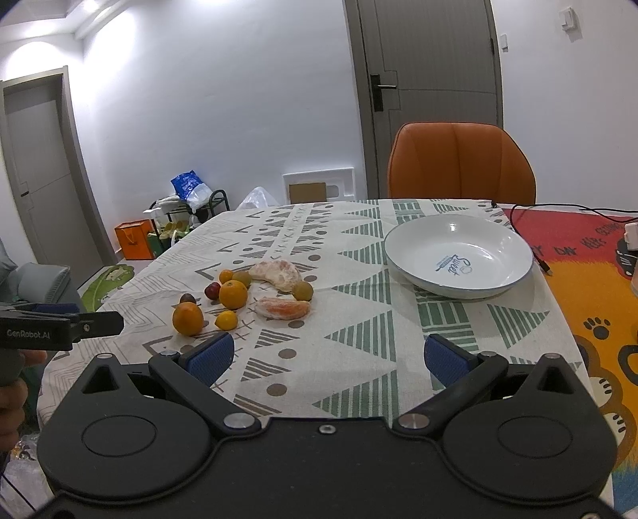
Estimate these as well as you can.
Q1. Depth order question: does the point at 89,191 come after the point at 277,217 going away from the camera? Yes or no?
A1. Yes

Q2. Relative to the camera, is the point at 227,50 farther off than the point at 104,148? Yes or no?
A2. No

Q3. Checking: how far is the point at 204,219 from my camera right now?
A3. 6.7 ft

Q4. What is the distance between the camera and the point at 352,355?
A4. 0.9 ft

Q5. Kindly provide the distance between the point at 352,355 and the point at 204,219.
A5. 6.7 ft

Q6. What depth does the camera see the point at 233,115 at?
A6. 5.7 ft

